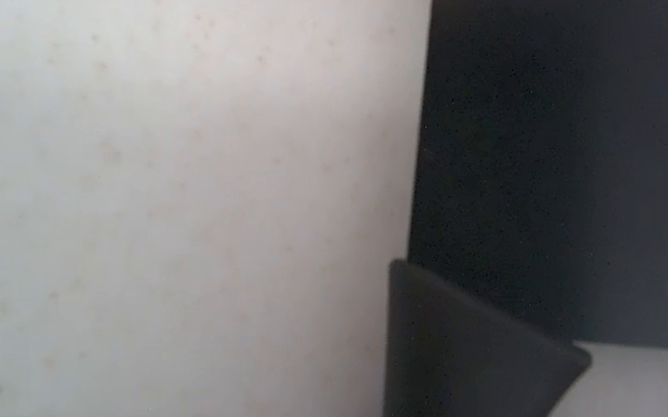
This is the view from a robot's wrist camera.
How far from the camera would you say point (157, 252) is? ~10.8 centimetres
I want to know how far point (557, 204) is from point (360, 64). ~4.6 centimetres
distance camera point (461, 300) ~9.4 centimetres
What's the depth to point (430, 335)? ~9.4 centimetres
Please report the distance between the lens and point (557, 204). ~10.0 centimetres
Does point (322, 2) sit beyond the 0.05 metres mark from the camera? Yes
